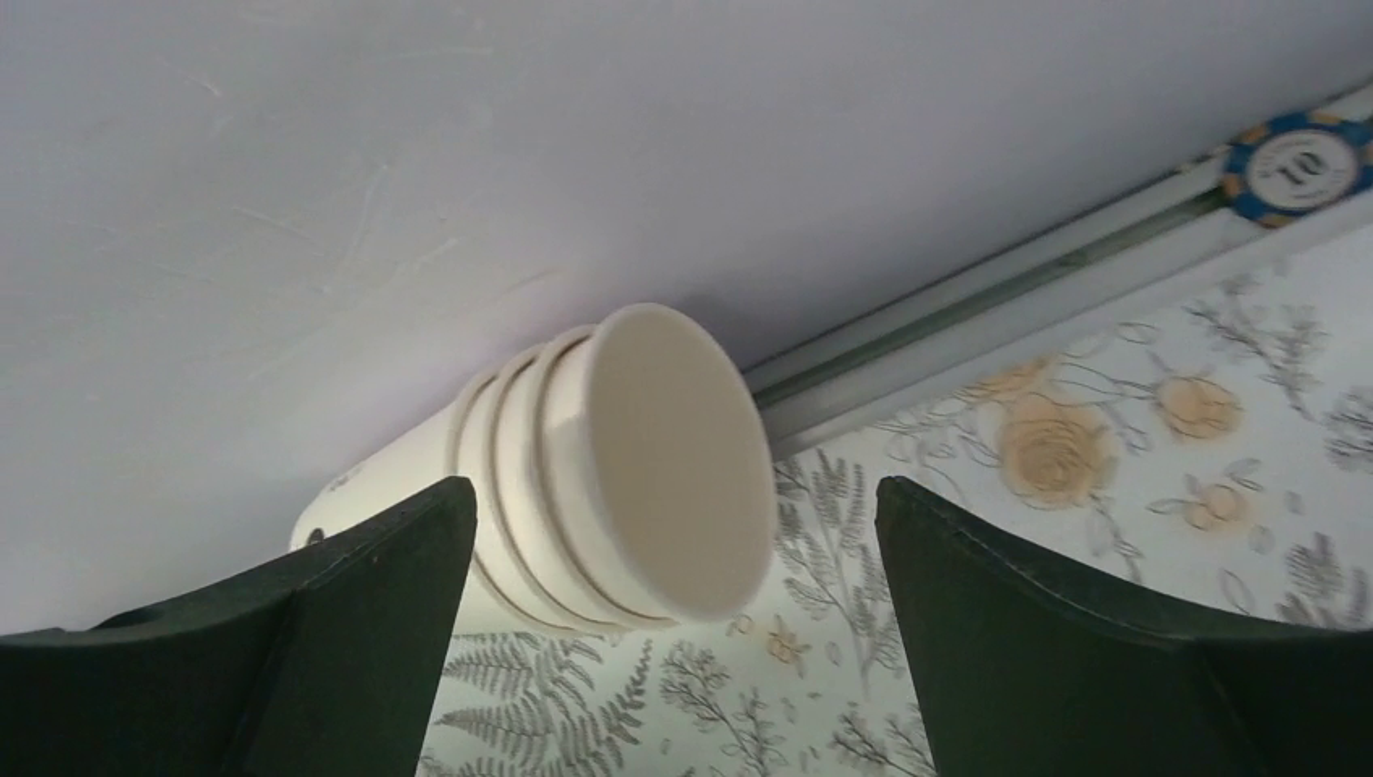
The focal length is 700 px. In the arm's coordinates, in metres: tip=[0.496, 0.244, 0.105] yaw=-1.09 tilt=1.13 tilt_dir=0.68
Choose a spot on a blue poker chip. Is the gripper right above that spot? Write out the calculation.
Blue poker chip: at (1300, 162)
Spot straight below the gripper: (773, 502)
Offset right in the image: about 0.165 m
Offset up in the image: about 0.108 m
Image right, in the arm's axes = (cos(yaw), sin(yaw)) = (cos(-1.09), sin(-1.09)) = (0.462, -0.887)
Image up, in the arm's axes = (-sin(yaw), cos(yaw)) = (0.887, 0.462)
Move = offset right * image right + offset up * image up = 0.165 * (0.462, -0.887) + 0.108 * (0.887, 0.462) = (0.172, -0.096) m
Target = tip + move = (0.496, 0.244) + (0.172, -0.096) = (0.668, 0.148) m
Length of the move = sqrt(0.172^2 + (-0.096)^2) = 0.197 m
Lined up (within 0.02 m)? 0.197 >= 0.02, so no
